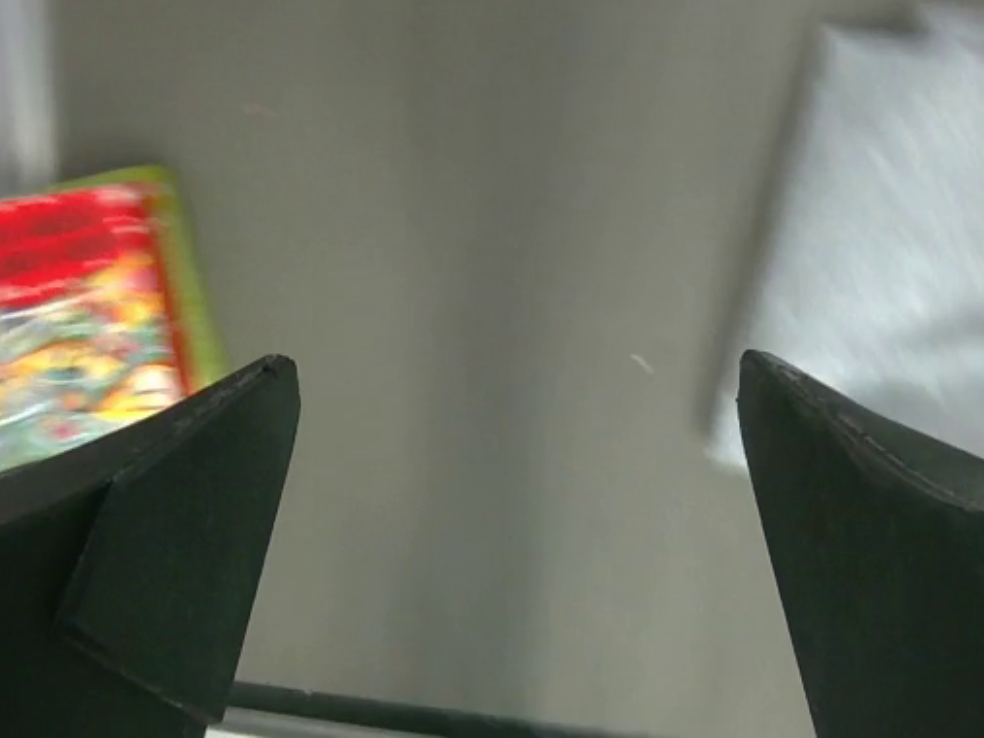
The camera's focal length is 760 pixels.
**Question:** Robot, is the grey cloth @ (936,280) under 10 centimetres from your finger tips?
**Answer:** Nope

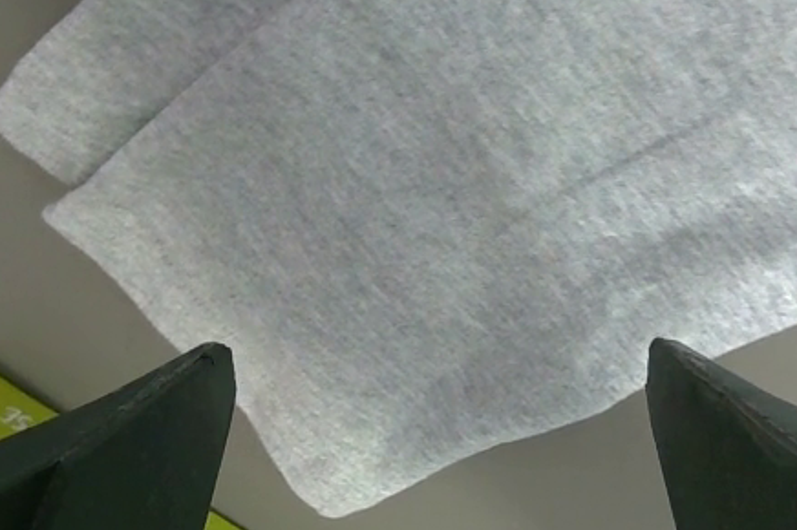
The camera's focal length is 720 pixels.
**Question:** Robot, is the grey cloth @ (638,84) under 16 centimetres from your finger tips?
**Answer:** Yep

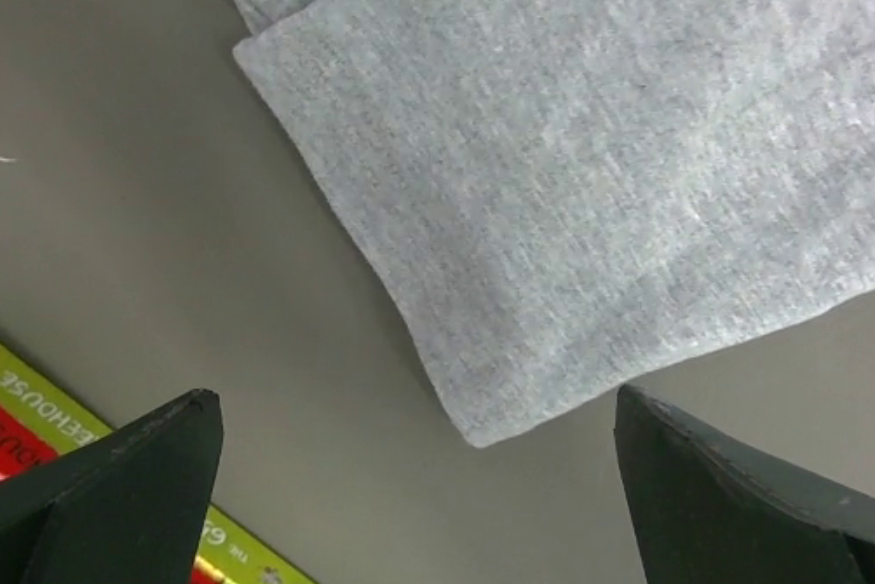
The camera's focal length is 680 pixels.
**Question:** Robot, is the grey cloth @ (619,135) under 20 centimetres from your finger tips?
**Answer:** Yep

